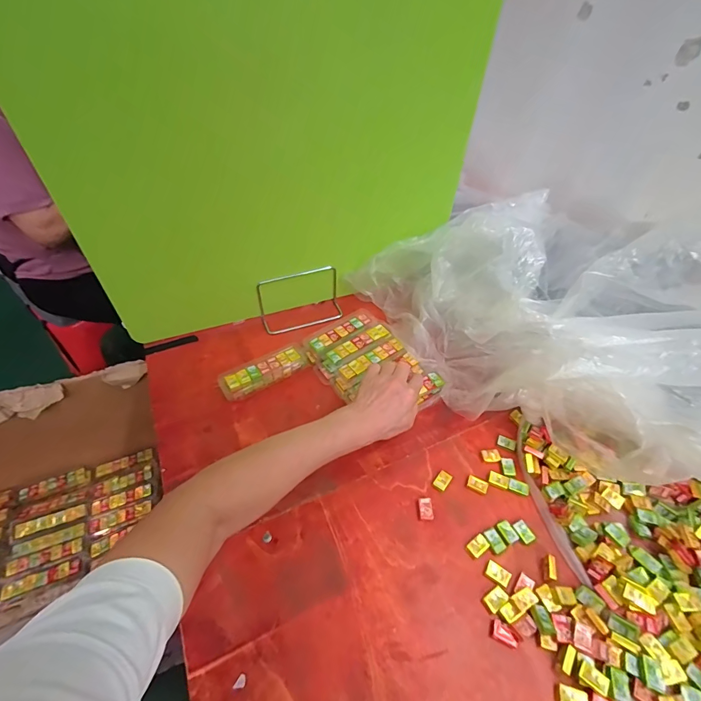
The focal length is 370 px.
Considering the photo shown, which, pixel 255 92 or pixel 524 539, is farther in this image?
pixel 255 92

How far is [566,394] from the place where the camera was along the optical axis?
46.1cm

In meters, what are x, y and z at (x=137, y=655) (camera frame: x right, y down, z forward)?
(-0.131, 0.187, 0.228)

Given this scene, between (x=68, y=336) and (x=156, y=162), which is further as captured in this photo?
(x=68, y=336)

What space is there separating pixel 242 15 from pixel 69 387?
0.651 metres

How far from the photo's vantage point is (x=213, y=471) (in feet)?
1.203

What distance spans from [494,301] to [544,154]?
49.5cm

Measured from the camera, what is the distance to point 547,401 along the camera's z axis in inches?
19.45

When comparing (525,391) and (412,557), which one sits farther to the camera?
(525,391)

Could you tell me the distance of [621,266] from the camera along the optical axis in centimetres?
45.7

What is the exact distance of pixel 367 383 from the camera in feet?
1.643

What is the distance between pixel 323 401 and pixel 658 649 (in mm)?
470

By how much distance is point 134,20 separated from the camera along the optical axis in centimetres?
37.0

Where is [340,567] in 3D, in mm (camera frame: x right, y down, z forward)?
(-12, 254, 436)

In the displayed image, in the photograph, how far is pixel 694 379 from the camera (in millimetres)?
412

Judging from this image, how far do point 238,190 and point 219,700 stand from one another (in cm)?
65.0

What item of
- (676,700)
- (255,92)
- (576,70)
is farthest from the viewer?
(576,70)

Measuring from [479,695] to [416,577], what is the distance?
112 mm

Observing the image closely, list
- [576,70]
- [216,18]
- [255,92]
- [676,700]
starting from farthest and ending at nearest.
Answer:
[576,70], [255,92], [216,18], [676,700]

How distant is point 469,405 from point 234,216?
0.486 m

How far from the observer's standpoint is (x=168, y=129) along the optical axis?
1.539 ft

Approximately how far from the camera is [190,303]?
66.3 cm

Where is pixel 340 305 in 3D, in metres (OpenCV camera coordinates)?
(-0.019, -0.091, 0.747)
